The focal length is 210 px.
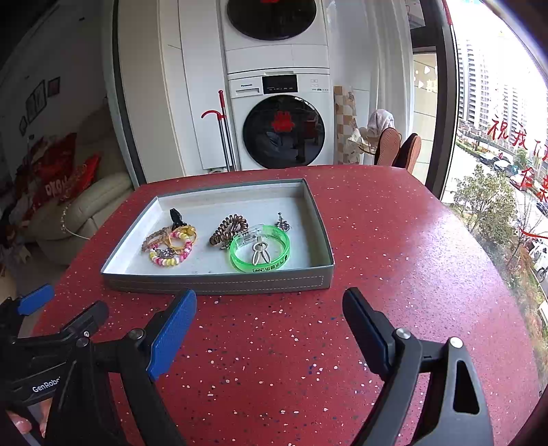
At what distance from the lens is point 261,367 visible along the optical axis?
15.8 cm

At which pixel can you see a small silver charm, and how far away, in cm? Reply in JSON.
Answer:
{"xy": [260, 256], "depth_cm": 24.6}

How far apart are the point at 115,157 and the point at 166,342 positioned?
1541 millimetres

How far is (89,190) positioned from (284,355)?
119.9cm

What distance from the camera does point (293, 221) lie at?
1.041 feet

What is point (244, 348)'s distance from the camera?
0.573ft

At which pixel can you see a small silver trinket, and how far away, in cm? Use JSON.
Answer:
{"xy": [284, 223], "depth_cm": 30.6}

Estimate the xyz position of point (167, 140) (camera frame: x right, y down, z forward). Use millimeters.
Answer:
(-524, -489, 935)

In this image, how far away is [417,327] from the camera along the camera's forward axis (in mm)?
161

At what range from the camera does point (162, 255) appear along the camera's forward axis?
27.7 centimetres

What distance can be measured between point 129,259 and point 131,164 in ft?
3.380

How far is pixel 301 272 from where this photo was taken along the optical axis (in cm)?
20.0

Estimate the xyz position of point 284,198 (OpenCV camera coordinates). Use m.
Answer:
(0.029, -0.065, 0.379)

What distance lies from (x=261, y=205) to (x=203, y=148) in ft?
3.695

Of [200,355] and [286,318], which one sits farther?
[286,318]

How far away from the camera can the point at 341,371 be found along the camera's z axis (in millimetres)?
146

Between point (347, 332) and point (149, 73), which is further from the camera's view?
point (149, 73)

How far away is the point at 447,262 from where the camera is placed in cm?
21.6

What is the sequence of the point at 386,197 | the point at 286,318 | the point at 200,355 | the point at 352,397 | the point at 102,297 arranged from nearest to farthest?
the point at 352,397, the point at 200,355, the point at 286,318, the point at 102,297, the point at 386,197
